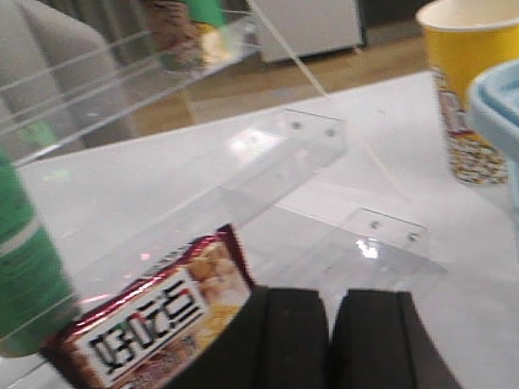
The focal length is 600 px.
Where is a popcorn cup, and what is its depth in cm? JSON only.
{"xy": [477, 30], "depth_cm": 55.2}
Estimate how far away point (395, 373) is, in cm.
8.8
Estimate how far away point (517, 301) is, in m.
0.493
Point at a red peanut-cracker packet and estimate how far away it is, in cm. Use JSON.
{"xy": [124, 349], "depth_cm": 36.4}
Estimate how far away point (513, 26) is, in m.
0.549
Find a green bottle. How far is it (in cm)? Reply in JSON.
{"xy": [1, 266], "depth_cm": 34.9}
